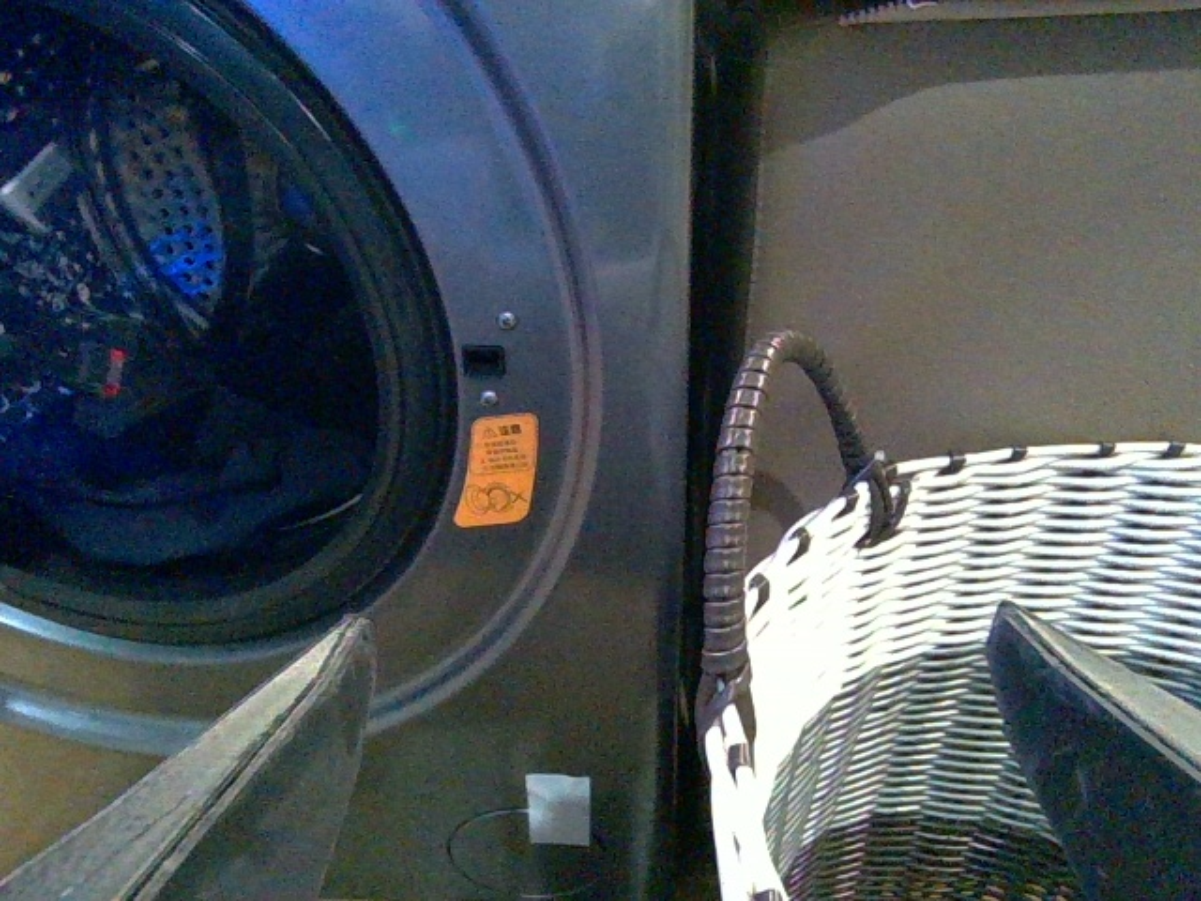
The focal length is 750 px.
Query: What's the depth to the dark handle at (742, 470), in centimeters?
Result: Looks like 20.5 cm.
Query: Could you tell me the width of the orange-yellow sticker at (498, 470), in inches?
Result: Maybe 1.3 in.
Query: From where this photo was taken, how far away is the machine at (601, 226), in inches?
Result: Estimated at 11.6 in.
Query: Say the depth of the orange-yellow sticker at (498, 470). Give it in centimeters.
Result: Maybe 35.5 cm.
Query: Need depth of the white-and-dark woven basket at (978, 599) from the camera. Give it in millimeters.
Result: That's 379 mm.
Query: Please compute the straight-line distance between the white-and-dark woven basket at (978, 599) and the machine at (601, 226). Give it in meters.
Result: I'd say 0.266 m.
